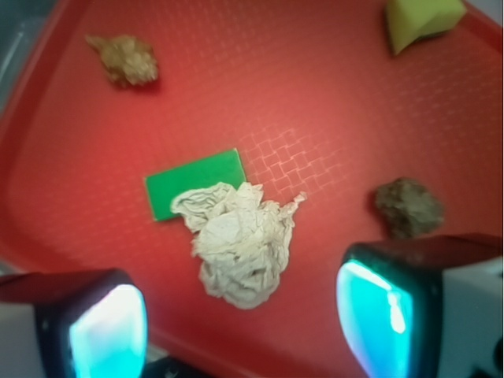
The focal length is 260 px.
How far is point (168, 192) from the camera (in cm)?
15.5
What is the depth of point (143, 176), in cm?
17.3
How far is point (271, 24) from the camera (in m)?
0.179
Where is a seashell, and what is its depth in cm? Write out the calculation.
Location: (124, 58)
Opposite edges: (121, 35), (122, 87)
Span in pixels = sqrt((122 - 121)^2 + (87 - 35)^2) = 52 px
Actual span ≈ 3.2 cm
Depth = focal length * actual span / span in pixels = 260 * 3.2 / 52 = 16.0 cm
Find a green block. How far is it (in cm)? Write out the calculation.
Location: (195, 182)
Opposite edges: (149, 201), (242, 168)
Span in pixels = sqrt((242 - 149)^2 + (201 - 168)^2) = 99 px
Actual span ≈ 6.0 cm
Depth = focal length * actual span / span in pixels = 260 * 6.0 / 99 = 15.8 cm
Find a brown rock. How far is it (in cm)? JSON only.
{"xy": [408, 206], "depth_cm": 13.2}
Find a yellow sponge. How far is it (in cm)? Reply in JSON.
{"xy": [420, 20], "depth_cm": 14.7}
